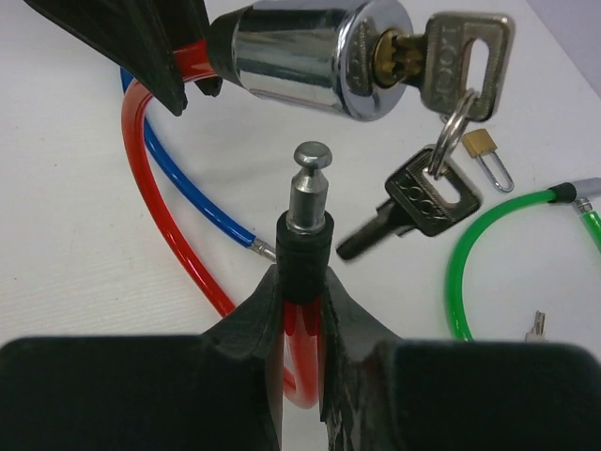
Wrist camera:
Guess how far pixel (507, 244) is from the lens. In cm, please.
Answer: 34.6
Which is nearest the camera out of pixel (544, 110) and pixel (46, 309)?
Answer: pixel (46, 309)
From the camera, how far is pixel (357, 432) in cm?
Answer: 5.6
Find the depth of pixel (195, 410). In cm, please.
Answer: 3.7
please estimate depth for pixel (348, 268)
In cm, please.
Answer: 30.5
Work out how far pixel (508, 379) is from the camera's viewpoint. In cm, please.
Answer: 3.2
